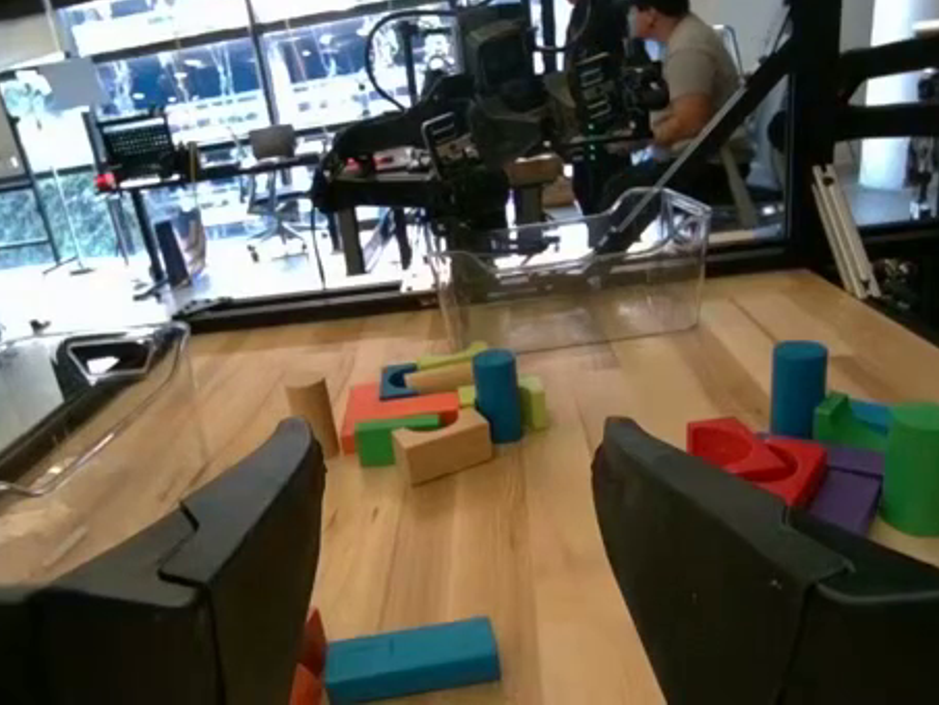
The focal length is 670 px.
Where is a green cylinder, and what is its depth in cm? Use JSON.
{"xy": [929, 426], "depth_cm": 30.0}
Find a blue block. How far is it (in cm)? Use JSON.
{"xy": [440, 656], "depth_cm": 27.5}
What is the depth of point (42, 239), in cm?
337.5
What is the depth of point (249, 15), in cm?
302.2
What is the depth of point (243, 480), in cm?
8.1
